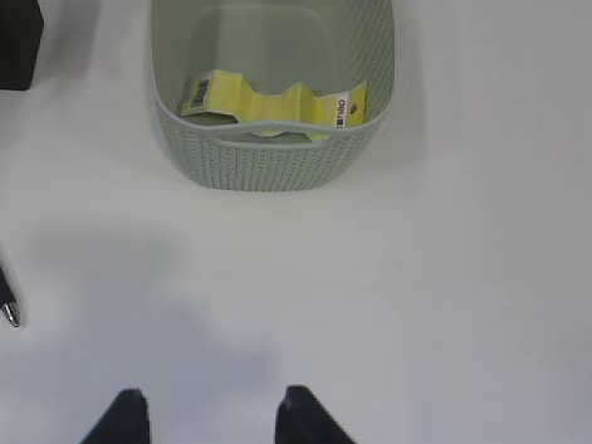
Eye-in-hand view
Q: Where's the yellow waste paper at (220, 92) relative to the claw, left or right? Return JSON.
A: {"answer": "right"}
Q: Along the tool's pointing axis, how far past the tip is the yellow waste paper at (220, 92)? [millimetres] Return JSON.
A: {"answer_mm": 373}
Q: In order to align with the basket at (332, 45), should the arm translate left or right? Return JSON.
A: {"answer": "right"}
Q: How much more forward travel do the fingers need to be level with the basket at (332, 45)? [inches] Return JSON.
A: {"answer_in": 16.8}
